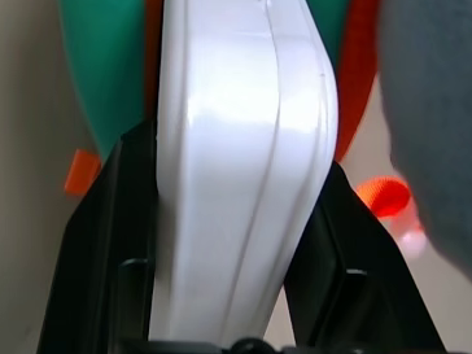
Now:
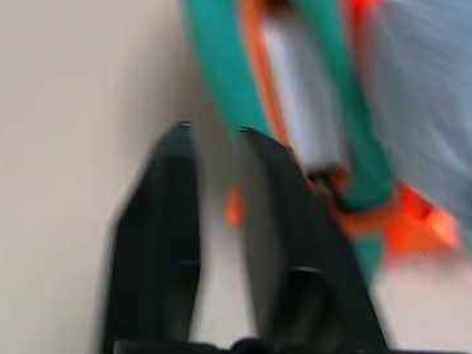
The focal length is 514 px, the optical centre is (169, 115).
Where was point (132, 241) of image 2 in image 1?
on the gripper
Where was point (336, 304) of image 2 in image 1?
on the gripper
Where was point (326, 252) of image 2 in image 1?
on the gripper
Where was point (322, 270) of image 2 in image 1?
on the gripper
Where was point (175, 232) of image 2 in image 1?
on the gripper
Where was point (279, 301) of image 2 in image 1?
on the gripper
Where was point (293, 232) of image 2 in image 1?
on the gripper
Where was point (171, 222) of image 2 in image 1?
on the gripper
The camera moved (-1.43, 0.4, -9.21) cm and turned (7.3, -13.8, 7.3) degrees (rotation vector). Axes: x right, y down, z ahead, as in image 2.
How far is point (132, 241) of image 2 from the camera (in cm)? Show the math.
In image 1: it moves with the camera, so can't triangulate
Estimated depth ≈ 8.7 cm
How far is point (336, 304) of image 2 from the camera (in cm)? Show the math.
In image 1: it moves with the camera, so can't triangulate
Estimated depth ≈ 7.9 cm
